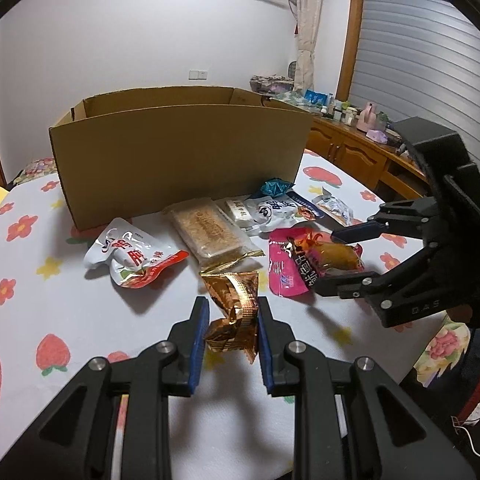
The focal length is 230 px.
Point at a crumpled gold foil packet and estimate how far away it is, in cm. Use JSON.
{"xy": [230, 317], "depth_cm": 10.5}
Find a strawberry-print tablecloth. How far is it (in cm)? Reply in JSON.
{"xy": [50, 295], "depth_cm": 15.2}
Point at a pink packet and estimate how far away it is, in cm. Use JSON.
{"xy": [290, 266], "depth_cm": 20.9}
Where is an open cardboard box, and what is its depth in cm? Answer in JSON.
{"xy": [180, 155], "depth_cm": 21.5}
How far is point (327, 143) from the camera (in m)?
1.375
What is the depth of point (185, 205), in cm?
23.5
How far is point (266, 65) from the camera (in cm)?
175.4
